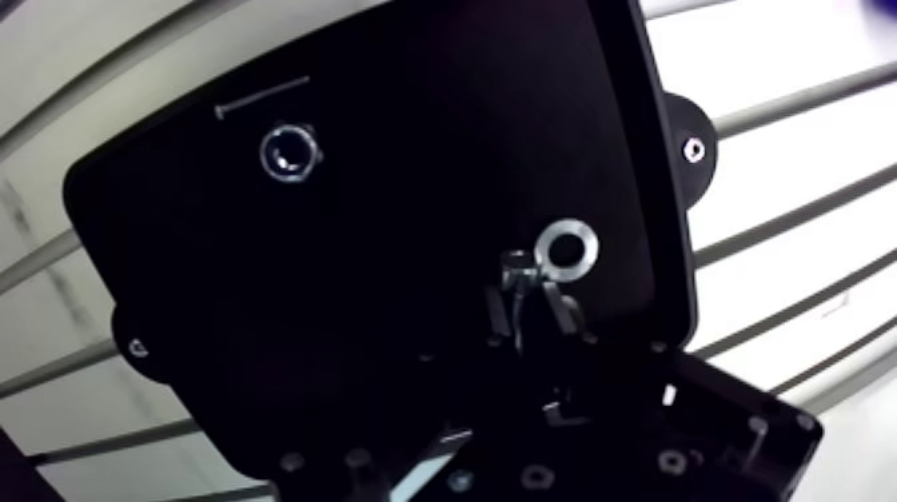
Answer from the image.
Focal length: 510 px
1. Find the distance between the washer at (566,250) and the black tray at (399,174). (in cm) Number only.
6.3
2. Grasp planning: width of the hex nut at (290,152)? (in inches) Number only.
0.8
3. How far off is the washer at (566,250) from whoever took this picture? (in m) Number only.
0.172
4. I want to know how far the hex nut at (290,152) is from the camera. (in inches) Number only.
5.9
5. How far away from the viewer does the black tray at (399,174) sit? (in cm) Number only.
15.8
